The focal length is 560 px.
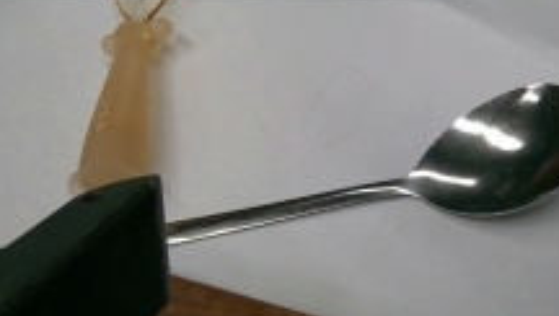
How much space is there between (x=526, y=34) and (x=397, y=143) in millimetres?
64

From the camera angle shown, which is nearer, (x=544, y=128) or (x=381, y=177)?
(x=544, y=128)

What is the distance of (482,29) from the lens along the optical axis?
190mm

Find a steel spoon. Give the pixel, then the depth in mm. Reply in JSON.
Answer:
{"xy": [503, 146], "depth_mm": 138}

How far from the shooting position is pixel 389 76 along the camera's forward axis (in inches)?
7.33

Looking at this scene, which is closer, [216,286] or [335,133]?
[216,286]

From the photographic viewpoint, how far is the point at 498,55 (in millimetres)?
180

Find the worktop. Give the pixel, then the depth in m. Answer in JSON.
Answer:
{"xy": [322, 102], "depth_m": 0.186}

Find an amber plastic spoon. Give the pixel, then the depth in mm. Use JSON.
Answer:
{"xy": [120, 102], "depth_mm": 191}

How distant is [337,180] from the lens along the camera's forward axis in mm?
165

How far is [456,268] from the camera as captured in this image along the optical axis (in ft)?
0.452

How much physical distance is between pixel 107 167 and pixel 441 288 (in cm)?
9.9

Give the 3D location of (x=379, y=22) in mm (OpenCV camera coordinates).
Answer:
(37, -51, 206)

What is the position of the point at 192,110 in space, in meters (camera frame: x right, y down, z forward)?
(-0.028, -0.016, 0.199)

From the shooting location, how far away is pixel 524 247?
0.136 metres

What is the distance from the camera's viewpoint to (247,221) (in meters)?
0.163

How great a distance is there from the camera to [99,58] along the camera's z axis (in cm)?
23.2

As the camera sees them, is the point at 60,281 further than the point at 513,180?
No
